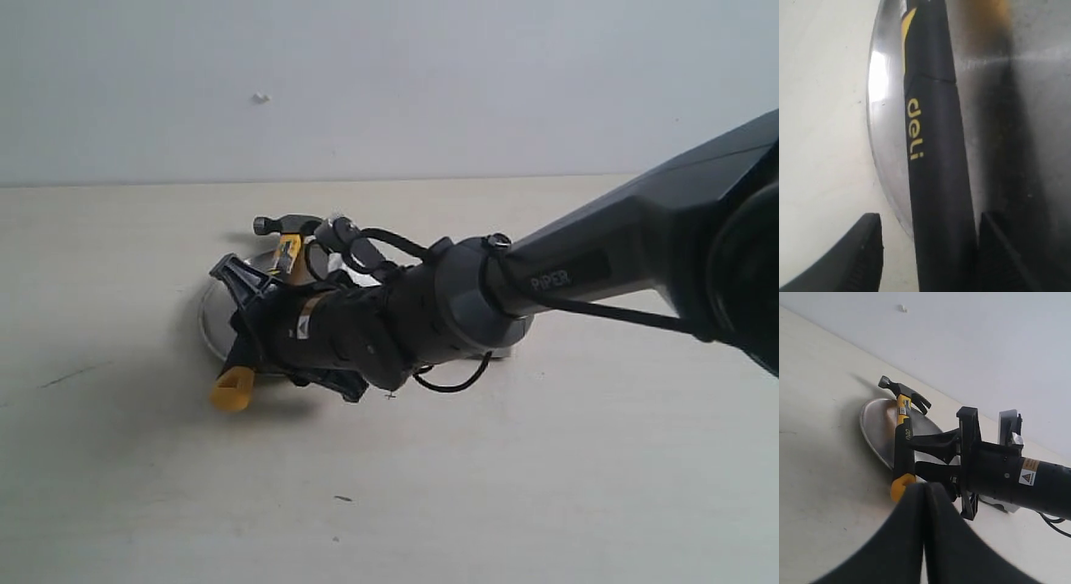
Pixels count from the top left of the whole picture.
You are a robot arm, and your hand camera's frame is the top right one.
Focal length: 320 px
How far in front of the end effector tip, along its axis, is the plate at (1047, 132)?
2.2 cm ahead.
Lining up with the handle at (936, 165) — what's the left/right and up/down move for the gripper?
0.2 cm right and 2.6 cm up, then it's aligned.
In this wrist-cam shot, is the plate at (1047, 132) on the left or the right side of the fingers?
right
In the end effector's frame, what's the up/down move from the current aim to the plate at (1047, 132)?
I'd say 3.4 cm up.
How far ahead along the tool axis is the handle at (936, 165) from the TCP?
The handle at (936, 165): 0.7 cm.
